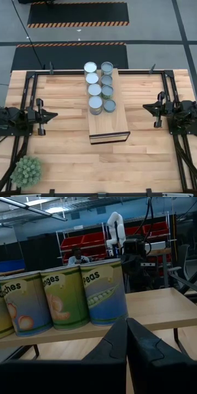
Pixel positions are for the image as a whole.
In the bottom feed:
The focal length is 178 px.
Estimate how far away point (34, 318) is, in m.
0.285
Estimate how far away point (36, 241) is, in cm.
441.6
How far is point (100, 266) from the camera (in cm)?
25.6
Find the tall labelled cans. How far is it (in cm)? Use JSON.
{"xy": [62, 296], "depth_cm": 27.3}
